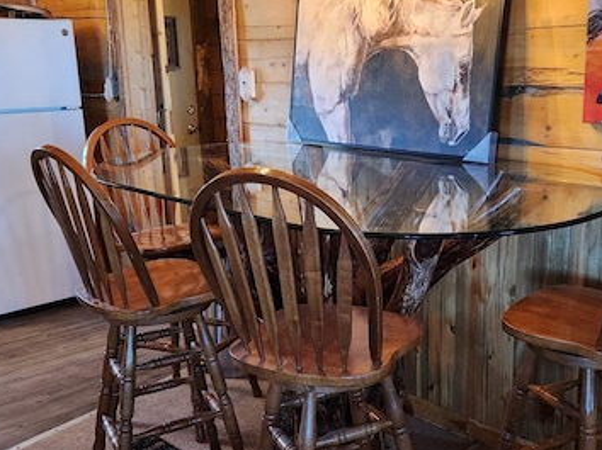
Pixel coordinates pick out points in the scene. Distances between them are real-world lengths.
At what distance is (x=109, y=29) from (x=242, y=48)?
1.17 metres

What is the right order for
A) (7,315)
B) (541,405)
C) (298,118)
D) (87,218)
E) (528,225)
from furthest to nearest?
(7,315)
(298,118)
(541,405)
(87,218)
(528,225)

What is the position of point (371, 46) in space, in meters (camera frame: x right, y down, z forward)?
(0.25, -0.63, 2.49)

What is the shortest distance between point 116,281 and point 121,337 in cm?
34

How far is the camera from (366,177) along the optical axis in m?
2.14

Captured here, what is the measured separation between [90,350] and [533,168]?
2.33 meters

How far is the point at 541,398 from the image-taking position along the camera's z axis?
68.6 inches

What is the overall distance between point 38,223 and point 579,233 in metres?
2.99

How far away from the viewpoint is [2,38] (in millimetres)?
3789

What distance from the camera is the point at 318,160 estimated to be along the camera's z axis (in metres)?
2.47

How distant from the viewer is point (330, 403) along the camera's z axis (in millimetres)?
2131

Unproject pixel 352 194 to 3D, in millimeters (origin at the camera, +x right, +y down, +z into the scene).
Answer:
(142, -83, 1893)

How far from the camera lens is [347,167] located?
7.62 feet

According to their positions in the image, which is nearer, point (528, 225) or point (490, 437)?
point (528, 225)

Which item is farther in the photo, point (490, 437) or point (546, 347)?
point (490, 437)

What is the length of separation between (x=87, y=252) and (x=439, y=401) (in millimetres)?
1386

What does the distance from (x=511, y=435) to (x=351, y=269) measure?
0.76 m

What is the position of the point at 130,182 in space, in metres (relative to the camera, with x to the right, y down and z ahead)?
(-0.52, -0.13, 2.25)

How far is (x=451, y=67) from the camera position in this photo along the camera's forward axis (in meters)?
2.24

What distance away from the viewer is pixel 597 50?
6.22 ft

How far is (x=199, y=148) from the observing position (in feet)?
9.72

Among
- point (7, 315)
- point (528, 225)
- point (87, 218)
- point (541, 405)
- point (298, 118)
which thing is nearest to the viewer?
point (528, 225)

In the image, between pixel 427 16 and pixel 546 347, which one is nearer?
pixel 546 347
